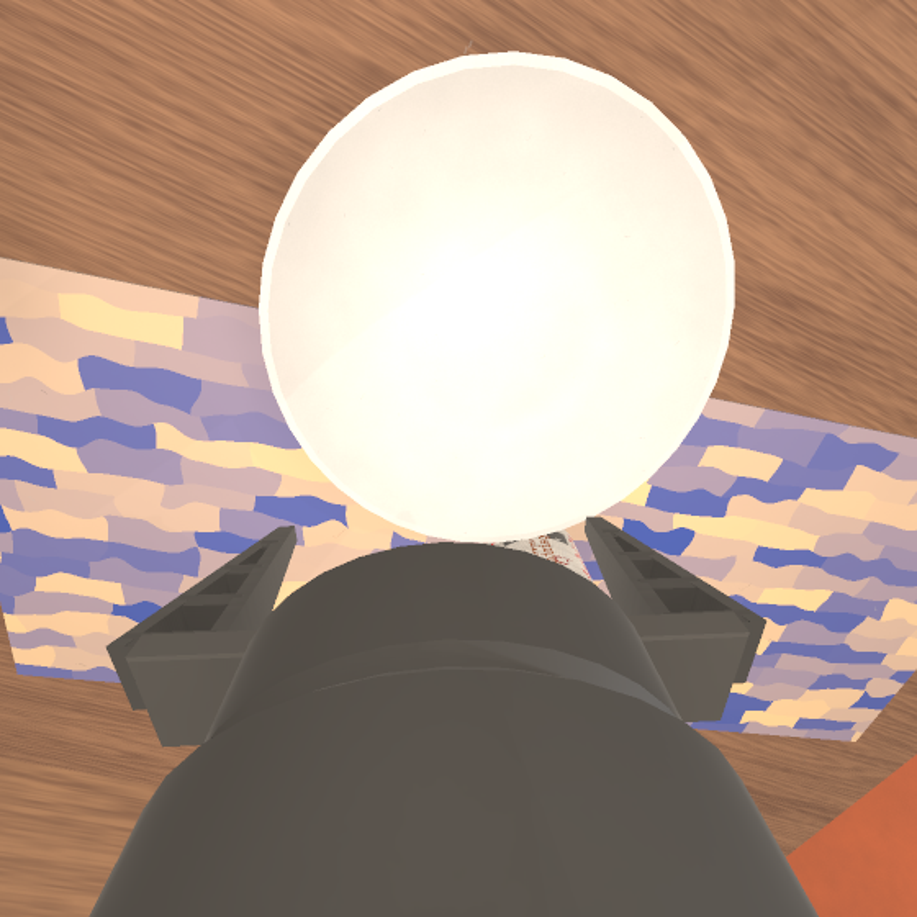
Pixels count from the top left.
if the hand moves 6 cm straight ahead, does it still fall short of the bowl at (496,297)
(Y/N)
Y
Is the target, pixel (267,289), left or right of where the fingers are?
left
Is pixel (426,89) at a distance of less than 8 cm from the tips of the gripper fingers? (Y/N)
N
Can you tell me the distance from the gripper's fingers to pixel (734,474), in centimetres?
17.9
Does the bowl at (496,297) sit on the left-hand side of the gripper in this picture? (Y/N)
N
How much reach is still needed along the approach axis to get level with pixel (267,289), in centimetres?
5.6
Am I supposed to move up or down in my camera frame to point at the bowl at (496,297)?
up
